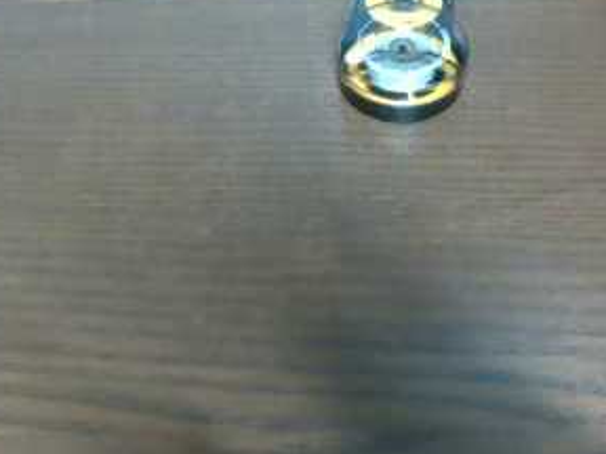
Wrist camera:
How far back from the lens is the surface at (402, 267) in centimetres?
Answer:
The camera is 21.1 cm from the surface at (402, 267).
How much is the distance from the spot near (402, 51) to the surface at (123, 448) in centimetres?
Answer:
About 16.0 cm apart.
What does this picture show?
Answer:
It shows a brown wood-grain surface with a shiny, rounded, clear and yellow object partly cut off at the top edge.
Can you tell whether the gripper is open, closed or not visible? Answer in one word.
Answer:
Unclear
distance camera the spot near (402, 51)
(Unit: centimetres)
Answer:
Close to 24.4 cm.
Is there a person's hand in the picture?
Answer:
No, there is no hand in view.
